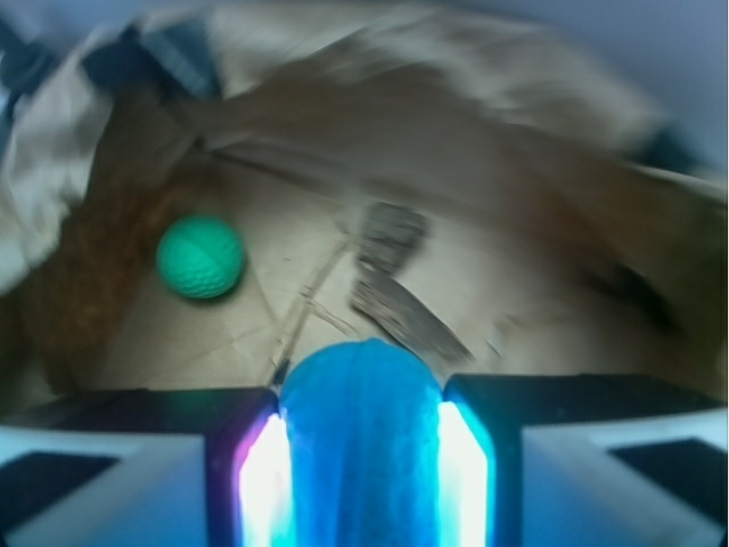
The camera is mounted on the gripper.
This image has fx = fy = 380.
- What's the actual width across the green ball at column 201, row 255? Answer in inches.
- 1.6 inches
